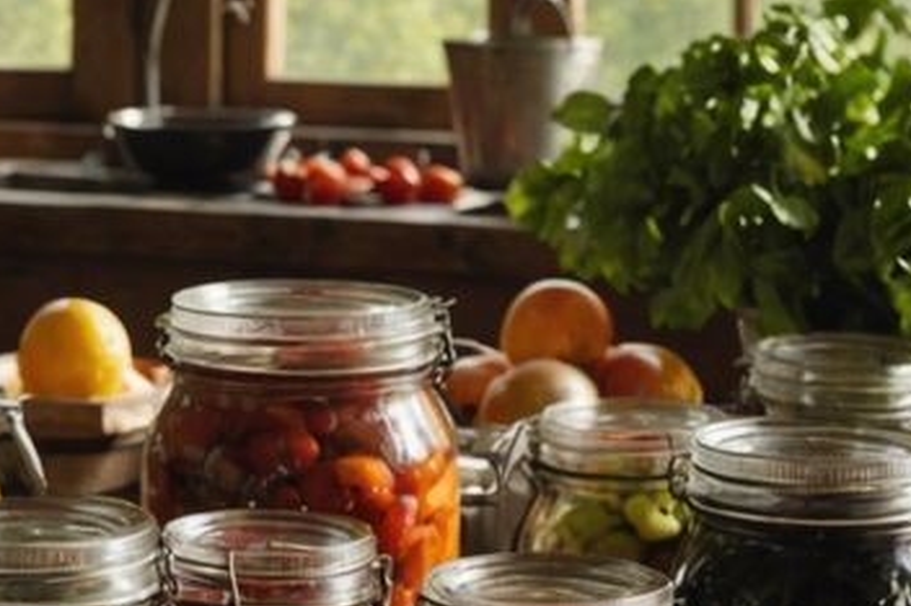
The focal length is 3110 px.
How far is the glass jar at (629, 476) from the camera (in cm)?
150.4
